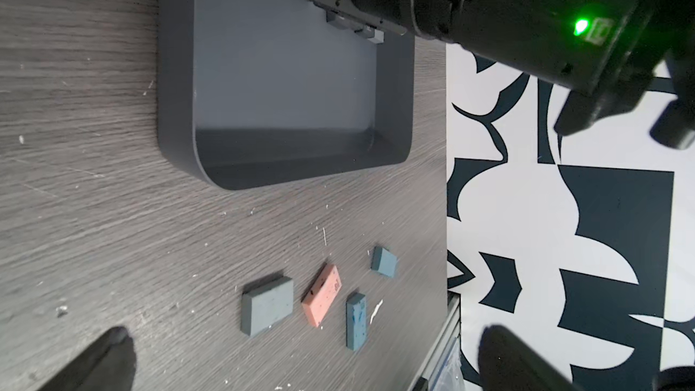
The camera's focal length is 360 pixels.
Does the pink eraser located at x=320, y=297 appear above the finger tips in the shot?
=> yes
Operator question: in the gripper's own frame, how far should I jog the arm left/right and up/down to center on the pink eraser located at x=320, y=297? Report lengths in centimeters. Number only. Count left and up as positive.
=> -2, -16
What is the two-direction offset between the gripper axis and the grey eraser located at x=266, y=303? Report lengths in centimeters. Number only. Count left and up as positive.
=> +2, -12
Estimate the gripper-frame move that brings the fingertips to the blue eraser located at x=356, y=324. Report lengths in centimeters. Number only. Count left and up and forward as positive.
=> -6, -23, +19
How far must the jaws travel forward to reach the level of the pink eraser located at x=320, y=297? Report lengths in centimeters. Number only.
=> 16
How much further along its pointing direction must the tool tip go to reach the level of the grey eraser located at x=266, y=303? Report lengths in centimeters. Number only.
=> 12
